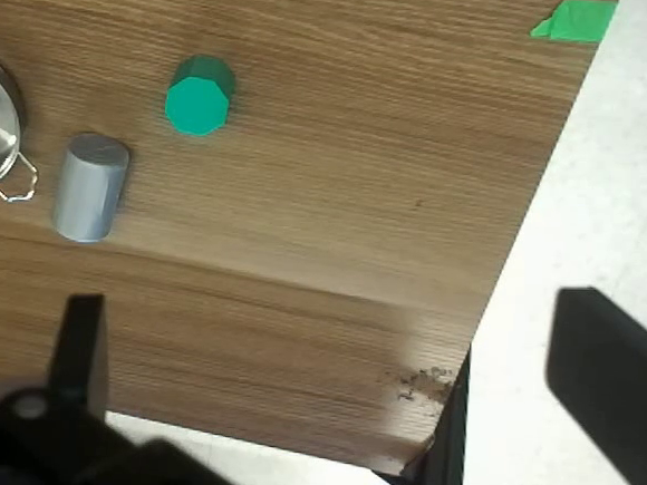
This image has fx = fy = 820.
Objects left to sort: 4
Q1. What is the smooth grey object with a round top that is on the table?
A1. It is a grey cylinder.

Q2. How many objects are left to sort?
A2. 4 objects

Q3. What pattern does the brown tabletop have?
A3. A streaky wood grain

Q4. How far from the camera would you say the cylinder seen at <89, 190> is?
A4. The photo places the cylinder seen at <89, 190> at a depth of 0.508 metres.

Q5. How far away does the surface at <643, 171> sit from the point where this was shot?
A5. The distance between the lens and the surface at <643, 171> is 1.362 metres.

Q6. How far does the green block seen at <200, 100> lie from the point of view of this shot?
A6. The distance between the camera and the green block seen at <200, 100> comes out to 0.481 metres.

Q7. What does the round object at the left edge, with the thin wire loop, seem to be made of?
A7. It seems to be made of shiny metal.

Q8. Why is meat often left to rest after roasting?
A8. Resting lets the juices settle back through the meat so it stays moist when cut.

